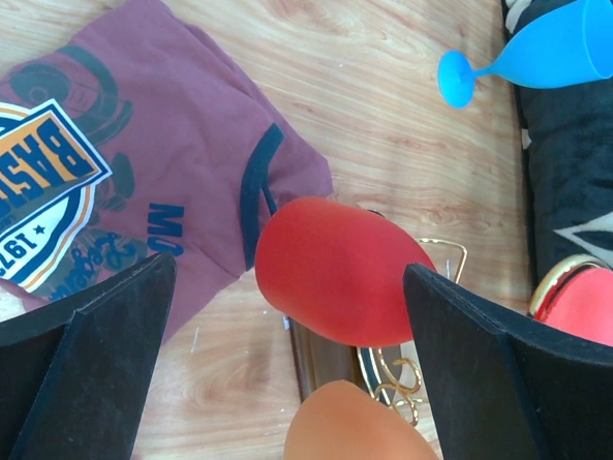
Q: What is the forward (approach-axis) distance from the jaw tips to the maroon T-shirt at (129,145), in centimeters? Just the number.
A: 14.2
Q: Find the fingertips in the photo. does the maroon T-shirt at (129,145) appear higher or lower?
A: higher
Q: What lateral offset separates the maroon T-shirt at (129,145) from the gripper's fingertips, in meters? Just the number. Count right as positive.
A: -0.118
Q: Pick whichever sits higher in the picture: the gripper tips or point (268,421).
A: the gripper tips
